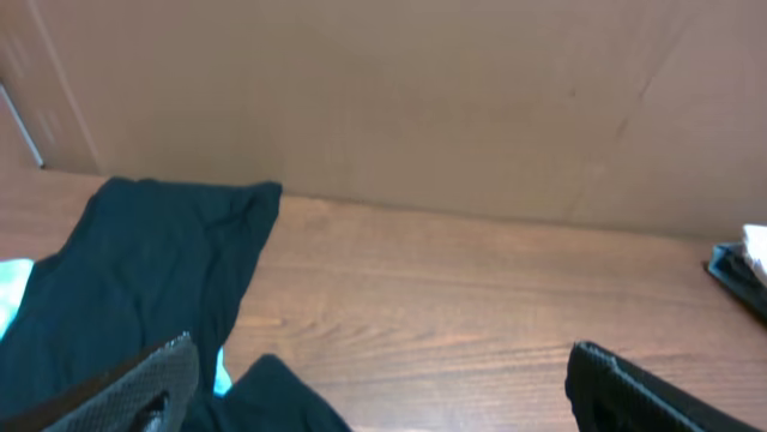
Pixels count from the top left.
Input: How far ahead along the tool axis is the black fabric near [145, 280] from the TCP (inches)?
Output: 11.5 in
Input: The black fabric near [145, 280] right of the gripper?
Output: No
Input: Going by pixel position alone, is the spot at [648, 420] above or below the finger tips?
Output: Below
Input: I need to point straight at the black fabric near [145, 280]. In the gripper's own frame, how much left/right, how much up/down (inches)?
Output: Left by 10.7 in, down by 7.3 in
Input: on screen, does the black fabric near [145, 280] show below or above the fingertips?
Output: Above
